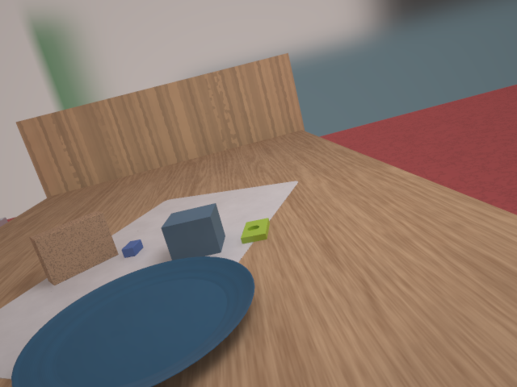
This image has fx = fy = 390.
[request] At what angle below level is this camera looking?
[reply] 15°.
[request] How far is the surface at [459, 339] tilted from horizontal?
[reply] 0°.
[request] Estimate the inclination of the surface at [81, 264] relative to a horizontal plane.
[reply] 90°.
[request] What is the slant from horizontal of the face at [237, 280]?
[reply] 22°.
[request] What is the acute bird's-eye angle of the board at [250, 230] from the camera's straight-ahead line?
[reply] 9°.
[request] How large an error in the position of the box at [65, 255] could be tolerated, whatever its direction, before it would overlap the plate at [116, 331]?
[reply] 6.2 inches.
